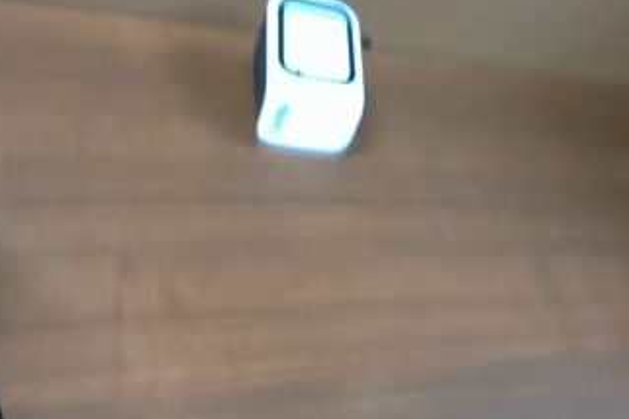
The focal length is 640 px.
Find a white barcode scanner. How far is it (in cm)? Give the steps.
Pixel: (306, 59)
Opposite edges: (255, 72), (363, 72)
Span in the image = 363 - 255 = 108 px
Real span ~ 9.5 cm
Distance from the camera = focal length * real span / span in the image = 640 * 9.5 / 108 = 56.3 cm
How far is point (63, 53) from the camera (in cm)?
55.3
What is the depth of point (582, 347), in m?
0.539
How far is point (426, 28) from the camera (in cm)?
73.7
